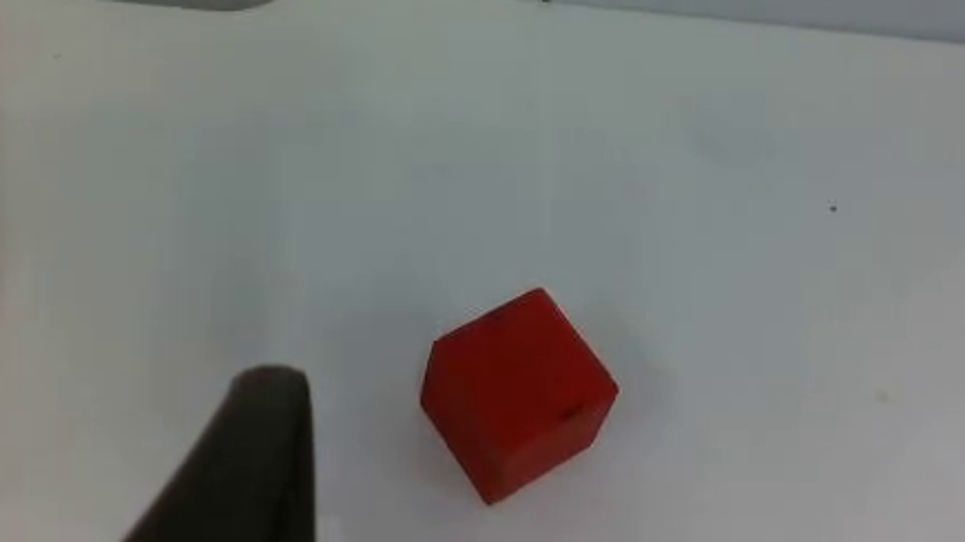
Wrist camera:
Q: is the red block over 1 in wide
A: yes
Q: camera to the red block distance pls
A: 19.2 in, roughly.
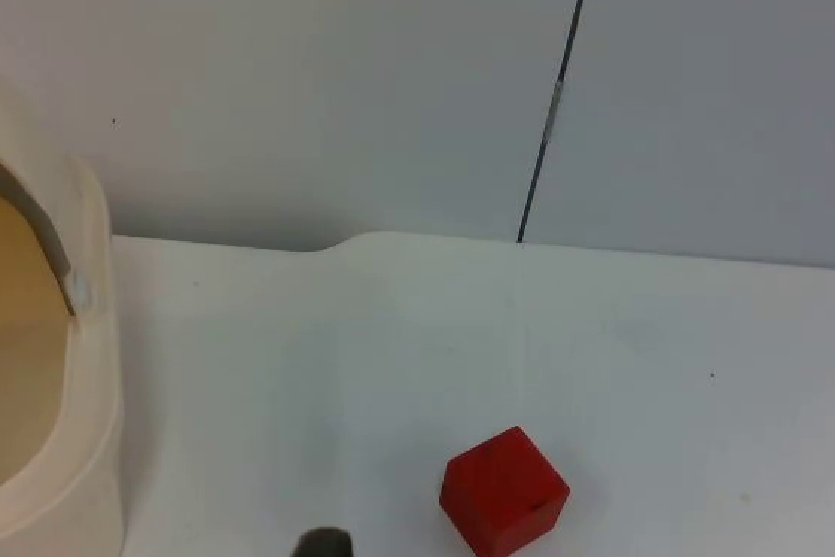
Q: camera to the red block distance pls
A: 19.6 in, roughly.
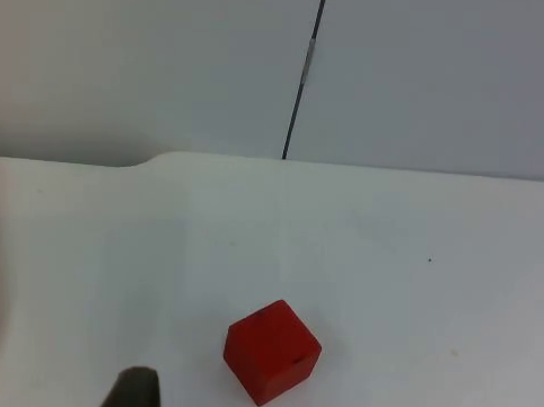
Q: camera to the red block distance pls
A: 19.6 in, roughly.
